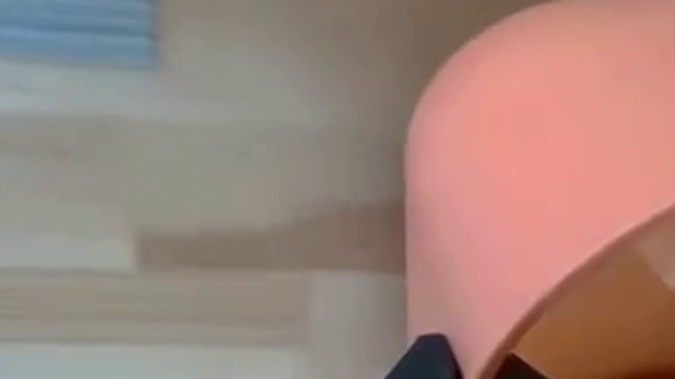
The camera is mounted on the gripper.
What depth would a depth sensor at the camera report for point (1,199) in inches? No need to be exact.

8

What is the depth value of point (397,101) in inches? No need to be exact.

7

Give me the range from the camera to point (323,107). Give it in inches. No need to be exact.

7

Which one is closer up, point (81,340) or point (227,162)?

point (227,162)

So how far away from us is point (416,96) in this picture in inches? No need to be exact.

7

Estimate how far from the lens point (286,22) is. Give it in inches. No need to be exact.

7

